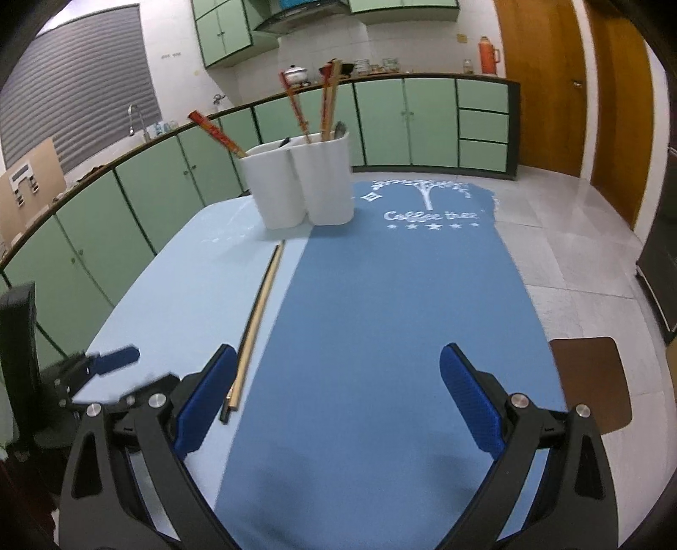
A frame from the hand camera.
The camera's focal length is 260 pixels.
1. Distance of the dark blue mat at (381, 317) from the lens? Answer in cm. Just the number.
22.7
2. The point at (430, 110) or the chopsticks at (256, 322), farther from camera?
point at (430, 110)
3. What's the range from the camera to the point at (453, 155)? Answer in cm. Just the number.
162.2
